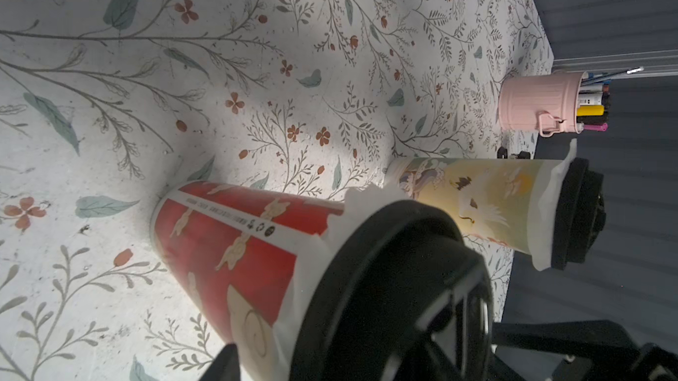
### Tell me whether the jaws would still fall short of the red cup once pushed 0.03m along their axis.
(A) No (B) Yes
B

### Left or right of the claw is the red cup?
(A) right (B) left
B

